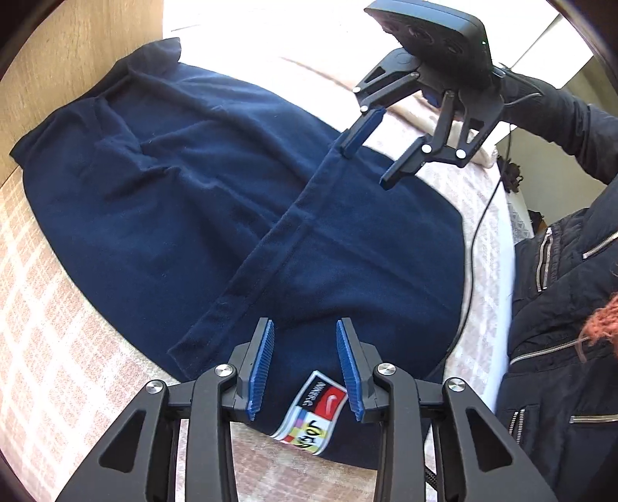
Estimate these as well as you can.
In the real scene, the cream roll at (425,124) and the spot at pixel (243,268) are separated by 38.3 centimeters, point to point.
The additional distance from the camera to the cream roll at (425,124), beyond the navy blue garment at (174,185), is 16.6 centimeters.
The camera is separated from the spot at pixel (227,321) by 13.5 centimeters.
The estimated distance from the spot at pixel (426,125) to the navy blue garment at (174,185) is 39.0 centimeters.
